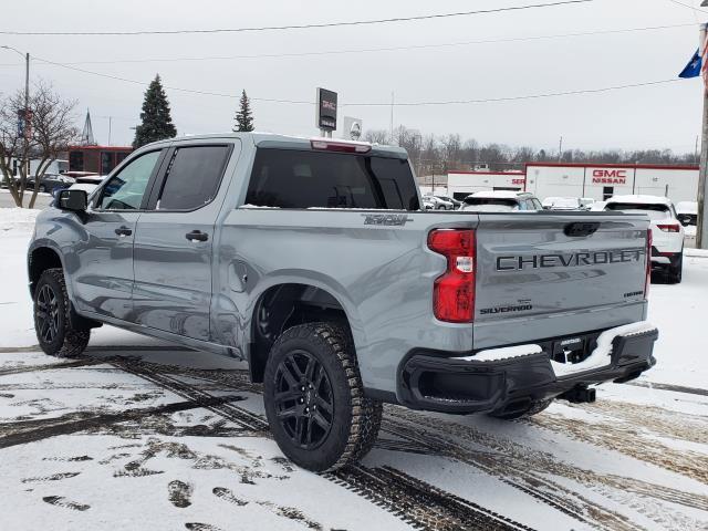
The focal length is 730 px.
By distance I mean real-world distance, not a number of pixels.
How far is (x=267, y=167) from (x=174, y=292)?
106 cm

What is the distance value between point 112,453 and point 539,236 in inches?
104

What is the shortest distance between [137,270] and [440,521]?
3.00 m

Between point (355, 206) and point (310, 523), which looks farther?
point (355, 206)

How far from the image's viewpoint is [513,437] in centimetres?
470

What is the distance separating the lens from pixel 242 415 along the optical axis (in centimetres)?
496

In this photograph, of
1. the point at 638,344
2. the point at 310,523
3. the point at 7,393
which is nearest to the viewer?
the point at 310,523

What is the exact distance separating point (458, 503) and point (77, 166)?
57.4 meters

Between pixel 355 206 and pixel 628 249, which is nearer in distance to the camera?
pixel 628 249

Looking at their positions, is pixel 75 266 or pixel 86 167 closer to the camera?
pixel 75 266

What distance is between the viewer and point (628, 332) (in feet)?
13.3

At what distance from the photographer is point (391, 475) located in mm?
3971

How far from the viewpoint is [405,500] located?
3.63 m

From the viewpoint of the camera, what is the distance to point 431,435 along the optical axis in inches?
184

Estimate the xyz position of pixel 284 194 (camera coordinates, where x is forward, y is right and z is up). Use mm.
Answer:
(4902, -466, 481)

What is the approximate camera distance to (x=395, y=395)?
346cm

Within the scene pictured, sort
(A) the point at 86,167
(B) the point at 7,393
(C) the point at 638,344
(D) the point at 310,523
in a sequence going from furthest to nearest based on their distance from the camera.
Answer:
(A) the point at 86,167, (B) the point at 7,393, (C) the point at 638,344, (D) the point at 310,523

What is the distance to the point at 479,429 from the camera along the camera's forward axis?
16.0 ft

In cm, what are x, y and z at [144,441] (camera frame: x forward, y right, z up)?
(432, -125, -105)

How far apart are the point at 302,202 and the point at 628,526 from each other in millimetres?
2809

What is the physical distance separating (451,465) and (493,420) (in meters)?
1.01

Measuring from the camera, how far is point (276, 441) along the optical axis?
4227 mm

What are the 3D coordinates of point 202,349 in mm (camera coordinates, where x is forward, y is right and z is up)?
(4816, -1001, -554)
